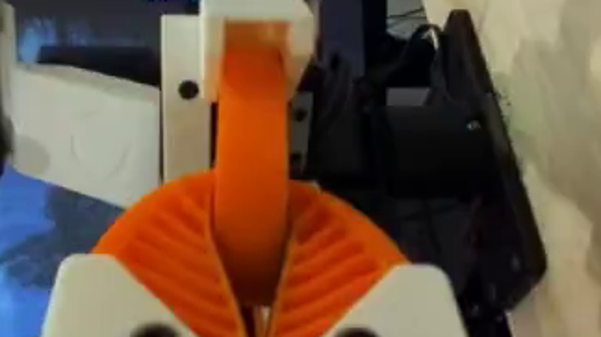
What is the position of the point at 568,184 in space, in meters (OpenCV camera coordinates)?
(0.132, 0.008, 0.350)

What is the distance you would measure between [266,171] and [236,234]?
0.049 ft

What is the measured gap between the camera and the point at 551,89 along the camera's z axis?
0.363m

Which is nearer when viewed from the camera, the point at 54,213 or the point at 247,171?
the point at 247,171

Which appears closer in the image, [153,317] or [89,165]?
[153,317]

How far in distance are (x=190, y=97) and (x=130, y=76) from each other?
0.076m

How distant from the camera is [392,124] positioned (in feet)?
1.374

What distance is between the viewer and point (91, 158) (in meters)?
0.303

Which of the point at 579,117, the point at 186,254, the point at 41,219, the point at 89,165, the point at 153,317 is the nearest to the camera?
the point at 153,317

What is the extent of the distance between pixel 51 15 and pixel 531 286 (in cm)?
260.3

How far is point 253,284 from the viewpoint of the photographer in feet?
0.473

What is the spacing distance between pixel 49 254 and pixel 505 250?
2102 mm

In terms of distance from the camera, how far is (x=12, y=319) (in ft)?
7.078

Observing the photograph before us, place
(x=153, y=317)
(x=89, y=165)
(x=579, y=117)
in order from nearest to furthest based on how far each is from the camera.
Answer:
1. (x=153, y=317)
2. (x=89, y=165)
3. (x=579, y=117)

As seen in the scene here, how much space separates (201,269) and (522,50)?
0.314 m

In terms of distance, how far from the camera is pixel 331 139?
1.208 feet

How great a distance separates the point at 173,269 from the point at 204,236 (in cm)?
1.3

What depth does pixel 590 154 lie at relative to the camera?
329 millimetres

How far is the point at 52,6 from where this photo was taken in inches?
104.33

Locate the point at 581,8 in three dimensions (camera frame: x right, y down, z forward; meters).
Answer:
(0.131, -0.075, 0.330)

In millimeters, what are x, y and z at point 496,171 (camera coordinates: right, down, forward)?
(114, 2, 410)

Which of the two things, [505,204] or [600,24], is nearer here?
[600,24]

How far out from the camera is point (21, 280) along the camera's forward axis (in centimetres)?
220.4
